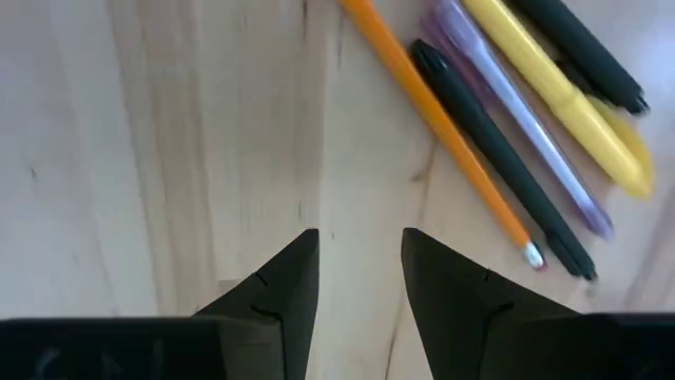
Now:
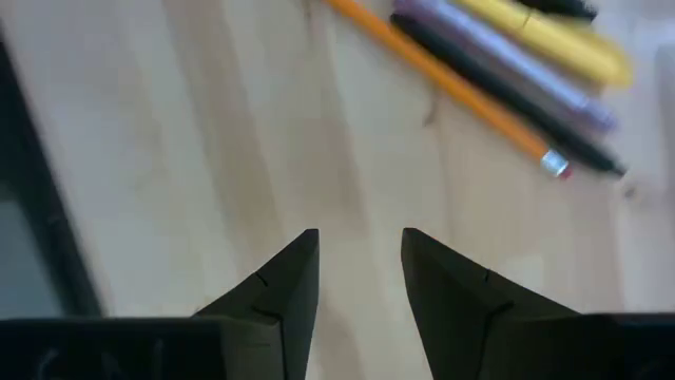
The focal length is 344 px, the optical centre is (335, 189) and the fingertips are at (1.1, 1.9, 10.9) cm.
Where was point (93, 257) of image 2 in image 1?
out of view
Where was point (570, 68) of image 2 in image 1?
[594, 161]
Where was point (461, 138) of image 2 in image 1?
[446, 201]
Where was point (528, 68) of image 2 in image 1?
[550, 151]
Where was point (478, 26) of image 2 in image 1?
[514, 88]
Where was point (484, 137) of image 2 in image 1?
[471, 206]
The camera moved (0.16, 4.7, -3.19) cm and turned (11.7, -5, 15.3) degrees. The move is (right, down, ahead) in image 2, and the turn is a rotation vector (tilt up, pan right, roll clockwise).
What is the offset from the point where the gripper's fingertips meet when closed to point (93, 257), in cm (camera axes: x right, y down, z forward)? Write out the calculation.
In image 1: out of view, so can't triangulate
Estimated depth ≈ 17.5 cm
Right of the camera ≈ -12.5 cm
Down from the camera ≈ 3.5 cm
From the fingertips = (right, down, depth) − fingertips = (-12.5, 3.5, 17.5) − (1.1, 1.9, 10.9) = (-13.6, 1.6, 6.6) cm
Would closing now pinch that exact spot? no
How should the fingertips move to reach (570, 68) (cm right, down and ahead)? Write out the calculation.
In image 1: (594, 161)
Lens distortion: small
With the camera's turn undone = (594, 161) rotated by (-11.7, 5, -15.3) degrees = (631, 156)
Parallax in y = 156 − 68 = 88 px
Pixels from centre = 156 − 189 = -33 px
Depth = (focal length × move down − pixels from centre × move ahead) ÷ parallax = (344 × 4.7 − (-33) × (-3.19)) ÷ 88 = (1616.8 − 105.27) ÷ 88 = 1511.53 ÷ 88 = 17.2 cm
Right of the camera ≈ 11.9 cm
Down from the camera ≈ -6.2 cm
From the fingertips = (right, down, depth) − fingertips = (11.9, -6.2, 17.2) − (1.1, 1.9, 10.9) = (10.8, -8.1, 6.3) cm
Would closing now pinch that exact spot? no
